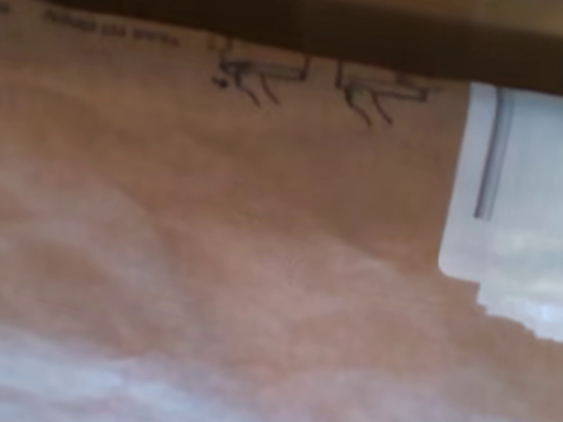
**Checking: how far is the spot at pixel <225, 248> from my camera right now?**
23.6 cm.

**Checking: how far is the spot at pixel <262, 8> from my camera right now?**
30.3 cm.

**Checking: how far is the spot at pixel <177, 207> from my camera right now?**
23.2 cm.

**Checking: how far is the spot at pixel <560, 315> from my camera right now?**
24.3 cm.

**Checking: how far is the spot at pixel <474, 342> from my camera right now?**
24.5 cm.

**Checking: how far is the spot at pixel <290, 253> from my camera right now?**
23.6 cm.

